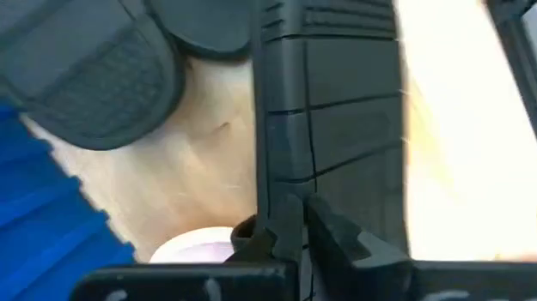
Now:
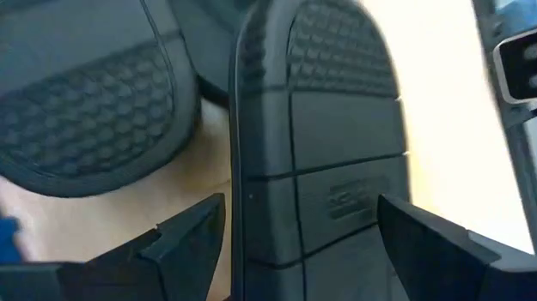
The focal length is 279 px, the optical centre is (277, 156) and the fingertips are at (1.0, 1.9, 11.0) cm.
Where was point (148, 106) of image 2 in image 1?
[141, 76]
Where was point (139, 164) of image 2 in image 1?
[146, 120]
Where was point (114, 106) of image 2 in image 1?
[119, 81]
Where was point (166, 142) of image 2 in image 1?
[161, 100]
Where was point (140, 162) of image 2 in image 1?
[148, 118]
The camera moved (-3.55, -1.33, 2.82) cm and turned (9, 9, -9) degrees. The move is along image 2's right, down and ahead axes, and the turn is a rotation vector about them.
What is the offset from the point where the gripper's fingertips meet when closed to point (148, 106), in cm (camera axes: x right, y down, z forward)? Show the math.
Same point in image 1: (141, 76)
Lens distortion: small
Corrected for the turn = (141, 76) rotated by (-9, -9, 9) degrees = (101, 92)
Disparity in x = 101 - 148 = -47 px
Pixels from centre = 101 - 277 = -176 px
Depth = (focal length * move right - pixels from centre * move ahead) / disparity = (279 * (-3.55) - (-176) * 2.82) / (-47) = (-990.45 - (-496.32)) / (-47) = -494.13 / (-47) = 10.5 cm
Right of the camera = (x - centre x) * depth / focal length = (148 - 277) * 10.5 / 279 = -4.9 cm
Down from the camera = (y - centre y) * depth / focal length = (106 - 156) * 10.5 / 279 = -1.9 cm
Offset = (right, down, depth) - fingertips = (-4.9, -1.9, 10.5) - (1.0, 1.9, 11.0) = (-5.9, -3.8, -0.5) cm
Between the fingers? no
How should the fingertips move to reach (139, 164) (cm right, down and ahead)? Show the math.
Same point in image 1: (146, 120)
Lens distortion: small
Corrected for the turn = (146, 120) rotated by (-9, -9, 9) degrees = (95, 138)
Disparity in x = 95 - 139 = -44 px
Pixels from centre = 95 - 277 = -182 px
Depth = (focal length * move right - pixels from centre * move ahead) / disparity = (279 * (-3.55) - (-182) * 2.82) / (-44) = (-990.45 - (-513.24)) / (-44) = -477.21 / (-44) = 10.8 cm
Right of the camera = (x - centre x) * depth / focal length = (139 - 277) * 10.8 / 279 = -5.3 cm
Down from the camera = (y - centre y) * depth / focal length = (164 - 156) * 10.8 / 279 = 0.3 cm
Offset = (right, down, depth) - fingertips = (-5.3, 0.3, 10.8) - (1.0, 1.9, 11.0) = (-6.3, -1.6, -0.2) cm
Between the fingers? no
